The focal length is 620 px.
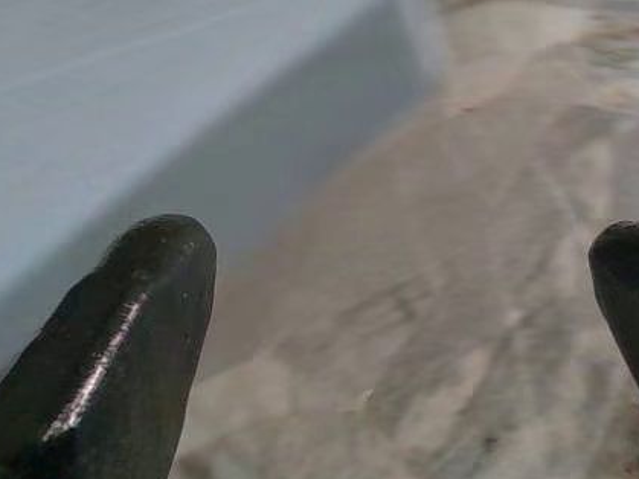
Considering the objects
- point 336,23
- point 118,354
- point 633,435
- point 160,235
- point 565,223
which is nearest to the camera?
point 118,354

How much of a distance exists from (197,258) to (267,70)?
0.315 feet

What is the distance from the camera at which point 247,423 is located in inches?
38.58

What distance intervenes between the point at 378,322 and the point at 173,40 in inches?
33.18

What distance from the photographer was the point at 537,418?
0.830 metres

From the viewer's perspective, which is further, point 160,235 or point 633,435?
point 633,435

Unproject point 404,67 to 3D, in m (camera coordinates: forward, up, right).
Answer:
(0.209, 0.059, 0.029)

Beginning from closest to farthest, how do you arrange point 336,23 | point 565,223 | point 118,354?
point 118,354 → point 336,23 → point 565,223

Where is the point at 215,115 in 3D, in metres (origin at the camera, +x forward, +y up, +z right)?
(0.172, 0.034, -0.028)

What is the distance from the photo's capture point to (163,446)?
0.274ft

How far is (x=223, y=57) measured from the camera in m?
0.189

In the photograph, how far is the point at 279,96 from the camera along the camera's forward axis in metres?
0.182

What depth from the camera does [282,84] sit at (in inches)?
7.14

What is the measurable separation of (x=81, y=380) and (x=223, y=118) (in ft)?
0.392

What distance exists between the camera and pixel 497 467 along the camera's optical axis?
0.810 meters

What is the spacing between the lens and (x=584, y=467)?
30.52 inches

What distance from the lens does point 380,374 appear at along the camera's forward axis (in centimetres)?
95.2

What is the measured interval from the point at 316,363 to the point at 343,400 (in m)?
0.085

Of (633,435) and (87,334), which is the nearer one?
(87,334)

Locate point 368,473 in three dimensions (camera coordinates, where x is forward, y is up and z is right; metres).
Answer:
(0.864, -0.324, 0.069)

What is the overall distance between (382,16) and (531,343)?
2.612ft

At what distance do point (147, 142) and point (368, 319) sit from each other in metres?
0.879

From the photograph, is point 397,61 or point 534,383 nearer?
point 397,61
